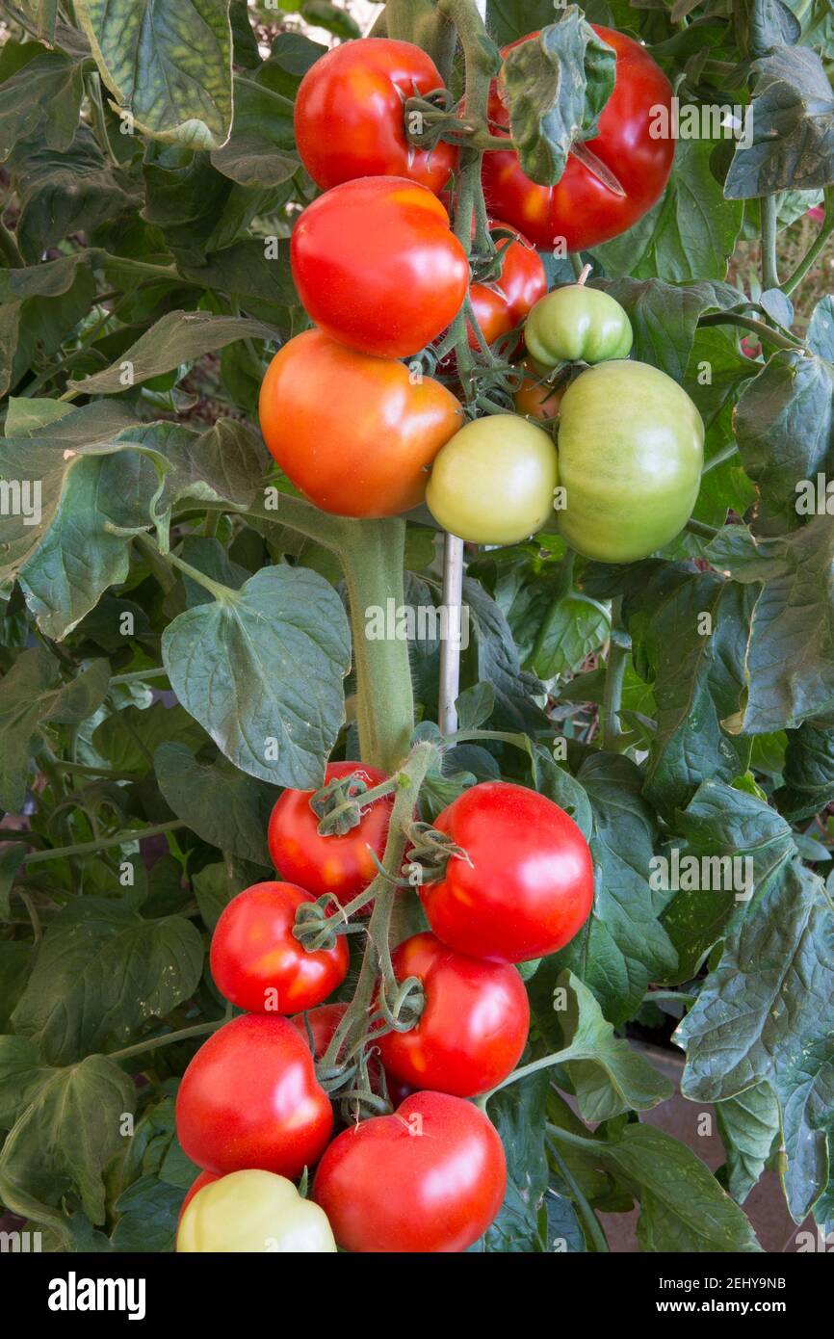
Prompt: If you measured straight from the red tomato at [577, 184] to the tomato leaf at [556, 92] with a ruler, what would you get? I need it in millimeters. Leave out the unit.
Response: 102

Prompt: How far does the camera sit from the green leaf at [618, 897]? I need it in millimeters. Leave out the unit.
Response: 731

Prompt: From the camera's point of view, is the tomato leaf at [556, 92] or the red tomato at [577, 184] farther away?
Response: red tomato

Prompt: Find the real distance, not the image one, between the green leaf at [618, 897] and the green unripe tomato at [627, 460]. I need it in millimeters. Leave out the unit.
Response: 219

